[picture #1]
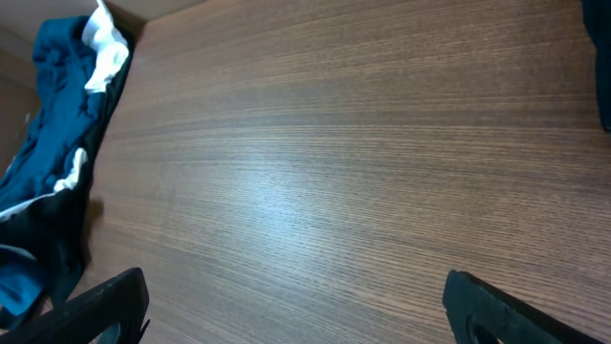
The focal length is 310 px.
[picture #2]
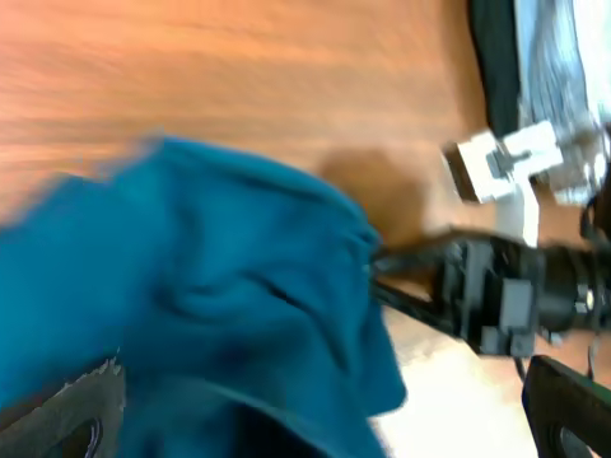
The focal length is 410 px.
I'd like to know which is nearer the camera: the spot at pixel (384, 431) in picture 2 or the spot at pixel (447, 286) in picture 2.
The spot at pixel (447, 286) in picture 2.
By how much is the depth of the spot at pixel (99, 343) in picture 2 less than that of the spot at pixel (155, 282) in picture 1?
14.5 cm.
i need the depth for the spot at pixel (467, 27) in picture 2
About 35.8 cm.
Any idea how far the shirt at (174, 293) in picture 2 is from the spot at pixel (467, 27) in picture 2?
About 33.0 cm.
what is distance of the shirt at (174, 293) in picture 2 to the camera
About 23.1 cm.
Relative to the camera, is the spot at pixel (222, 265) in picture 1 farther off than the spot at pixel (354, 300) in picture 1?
Yes.
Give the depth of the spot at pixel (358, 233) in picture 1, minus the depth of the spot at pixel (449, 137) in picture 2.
-8.3 cm.
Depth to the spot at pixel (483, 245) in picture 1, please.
About 21.2 cm.
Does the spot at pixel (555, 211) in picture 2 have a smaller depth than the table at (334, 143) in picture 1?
No.
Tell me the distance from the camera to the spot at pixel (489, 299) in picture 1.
About 7.5 cm.
